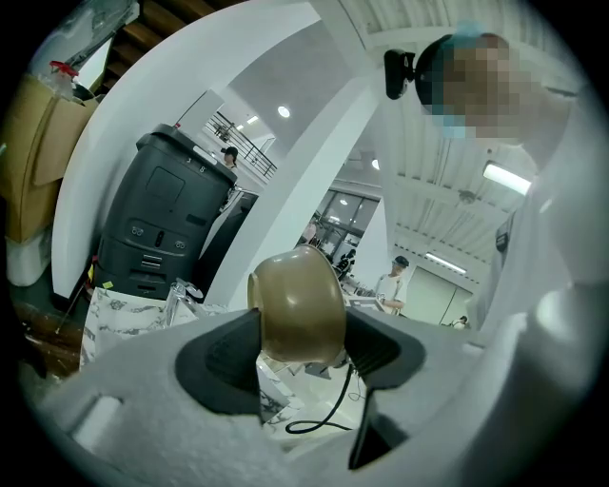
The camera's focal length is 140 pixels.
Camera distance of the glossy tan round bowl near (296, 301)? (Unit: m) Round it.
Close to 0.08 meters.

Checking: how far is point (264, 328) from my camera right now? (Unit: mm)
It's 81 millimeters away.

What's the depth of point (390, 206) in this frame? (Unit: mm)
Around 2551 millimeters.

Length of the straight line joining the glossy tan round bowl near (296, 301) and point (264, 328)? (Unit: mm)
Somewhere around 28 millimeters.

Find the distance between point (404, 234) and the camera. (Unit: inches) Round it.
Somewhere near 135 inches.

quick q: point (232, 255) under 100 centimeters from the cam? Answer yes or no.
yes

